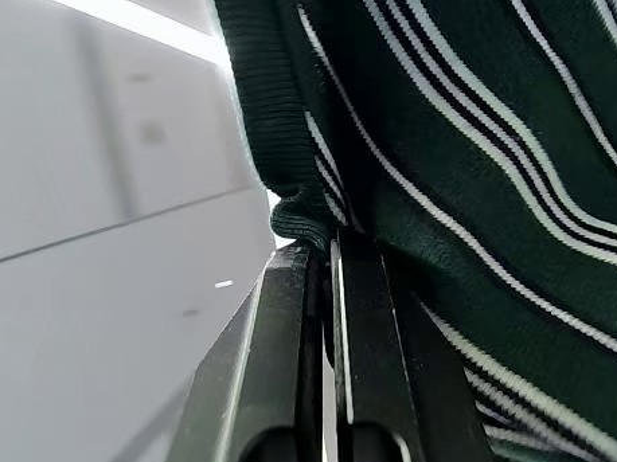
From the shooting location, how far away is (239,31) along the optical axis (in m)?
0.084

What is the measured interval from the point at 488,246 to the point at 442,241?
0.011 m

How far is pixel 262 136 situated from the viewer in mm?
87

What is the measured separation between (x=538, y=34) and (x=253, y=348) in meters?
0.104

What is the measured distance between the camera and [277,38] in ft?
0.276

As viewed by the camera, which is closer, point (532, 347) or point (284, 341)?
point (284, 341)

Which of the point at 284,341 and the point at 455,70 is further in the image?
the point at 455,70

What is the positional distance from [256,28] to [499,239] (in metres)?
0.073

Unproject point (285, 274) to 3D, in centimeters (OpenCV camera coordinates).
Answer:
(-0.4, 0.8, 7.6)

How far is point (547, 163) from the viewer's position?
0.106 m

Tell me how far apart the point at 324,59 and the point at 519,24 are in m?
0.051

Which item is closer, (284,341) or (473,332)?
(284,341)

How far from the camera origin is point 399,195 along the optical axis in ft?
0.317

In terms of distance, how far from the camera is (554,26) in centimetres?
10.5

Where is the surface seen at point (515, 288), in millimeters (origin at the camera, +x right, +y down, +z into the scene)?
(47, 13, 94)

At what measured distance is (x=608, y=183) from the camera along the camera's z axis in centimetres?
11.0

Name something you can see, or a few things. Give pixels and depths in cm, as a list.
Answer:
- T-shirt (507,82): 10.3 cm

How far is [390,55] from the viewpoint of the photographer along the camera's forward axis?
0.097 m
